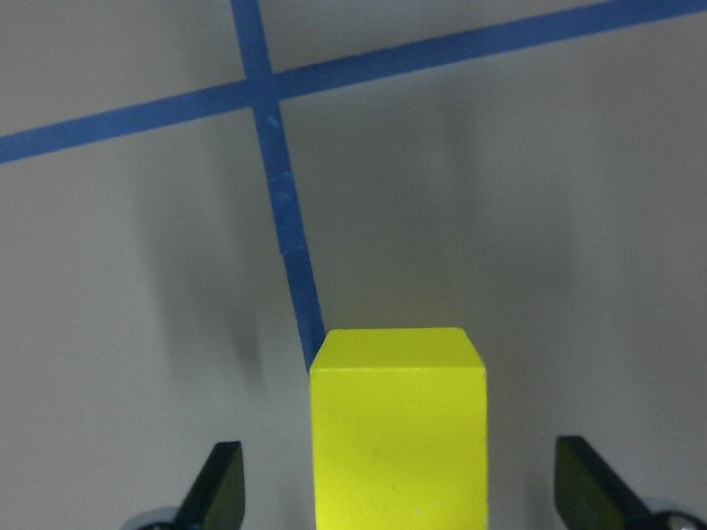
The distance from the camera to the spot at 531,424 is 19 cm.
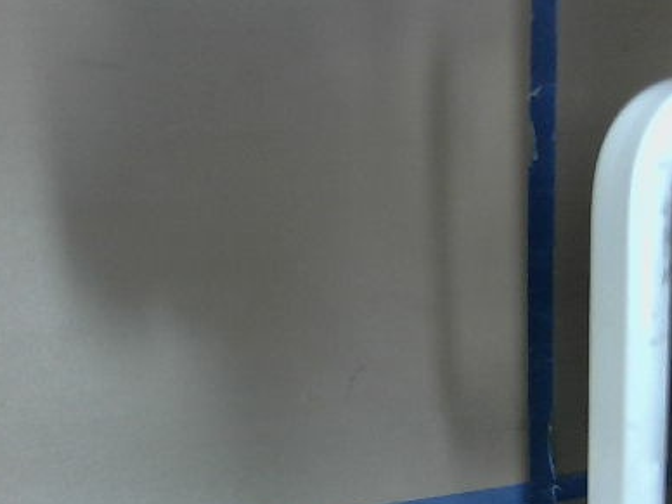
The distance from the camera to the spot at 364,378 is 28 cm.
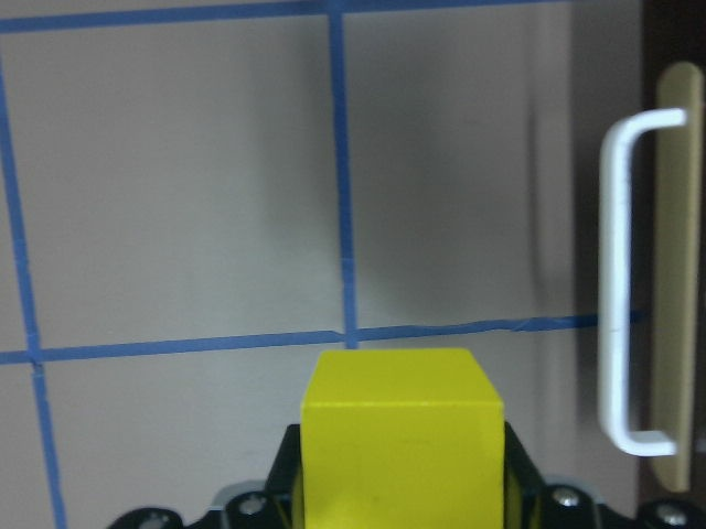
The distance from the camera to the spot at 242,220 is 38 cm.
